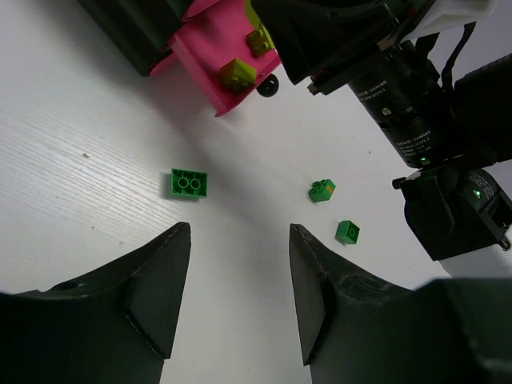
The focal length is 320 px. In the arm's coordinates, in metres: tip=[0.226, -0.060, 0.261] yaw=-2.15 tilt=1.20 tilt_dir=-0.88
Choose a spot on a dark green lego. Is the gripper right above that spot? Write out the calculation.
Dark green lego: pixel (189, 183)
Where the gripper would land: (110, 248)
Offset right in the picture ~ 0.082 m
Offset up in the picture ~ 0.083 m
Picture right, in the arm's axes = (cos(yaw), sin(yaw)) = (cos(-2.15), sin(-2.15)) = (-0.547, -0.837)
Picture up, in the arm's axes = (-sin(yaw), cos(yaw)) = (0.837, -0.547)
Move = offset right * picture right + offset up * picture up = 0.082 * (-0.547, -0.837) + 0.083 * (0.837, -0.547) = (0.025, -0.114) m
New position = tip + move = (0.226, -0.060) + (0.025, -0.114) = (0.251, -0.174) m
Distance to move = sqrt(0.025**2 + (-0.114)**2) = 0.117 m
Lined up (within 0.02 m)? 0.117 >= 0.02, so no
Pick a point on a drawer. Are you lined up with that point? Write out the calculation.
Drawer: pixel (204, 56)
Where the gripper would land: (110, 248)
Offset right in the picture ~ 0.065 m
Offset up in the picture ~ 0.223 m
Picture right, in the arm's axes = (cos(yaw), sin(yaw)) = (cos(-2.15), sin(-2.15)) = (-0.547, -0.837)
Picture up, in the arm's axes = (-sin(yaw), cos(yaw)) = (0.837, -0.547)
Move = offset right * picture right + offset up * picture up = 0.065 * (-0.547, -0.837) + 0.223 * (0.837, -0.547) = (0.151, -0.176) m
New position = tip + move = (0.226, -0.060) + (0.151, -0.176) = (0.377, -0.236) m
Distance to move = sqrt(0.151**2 + (-0.176)**2) = 0.232 m
Lined up (within 0.02 m)? 0.232 >= 0.02, so no
